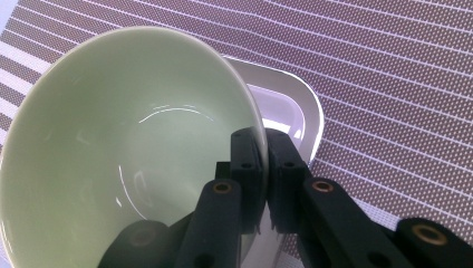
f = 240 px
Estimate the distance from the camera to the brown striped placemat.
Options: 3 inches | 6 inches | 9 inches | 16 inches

6 inches

